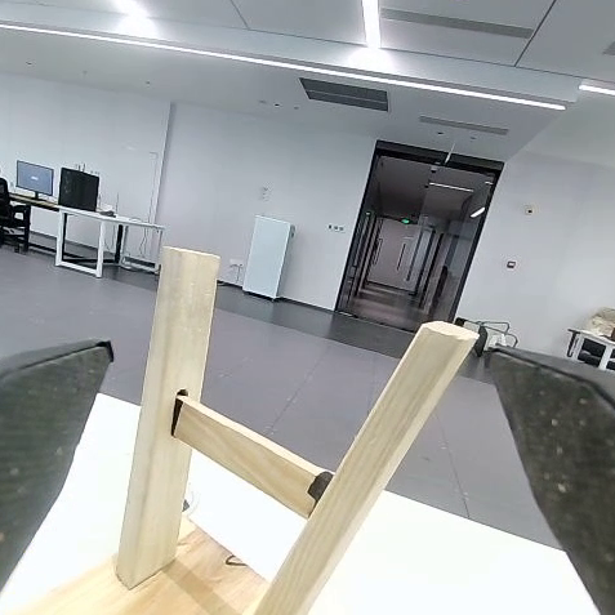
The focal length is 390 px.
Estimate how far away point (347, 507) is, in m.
0.175
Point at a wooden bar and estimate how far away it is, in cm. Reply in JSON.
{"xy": [271, 467], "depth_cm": 21.6}
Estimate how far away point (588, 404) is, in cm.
6.2
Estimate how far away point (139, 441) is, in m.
0.252
